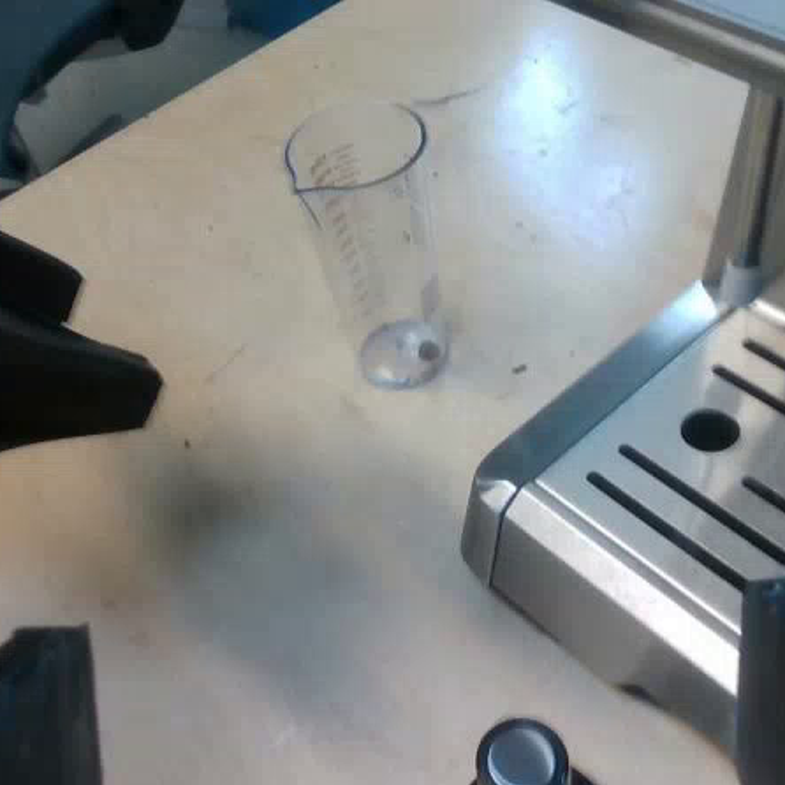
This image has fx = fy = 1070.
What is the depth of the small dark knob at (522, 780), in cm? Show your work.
Physical size ≈ 2.5 cm
Edges: (477, 780), (572, 780)
Size in the image = 572 − 477 = 95 px
Depth = focal length × physical size / size in the image = 1070 × 2.5 / 95 = 28.2 cm
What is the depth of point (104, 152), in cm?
60.8
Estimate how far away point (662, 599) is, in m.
0.324
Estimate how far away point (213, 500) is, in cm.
44.3
